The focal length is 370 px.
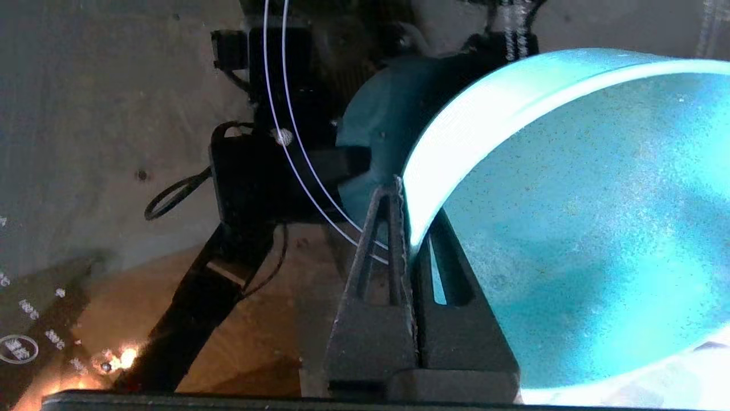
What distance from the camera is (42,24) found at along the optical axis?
7.38 inches
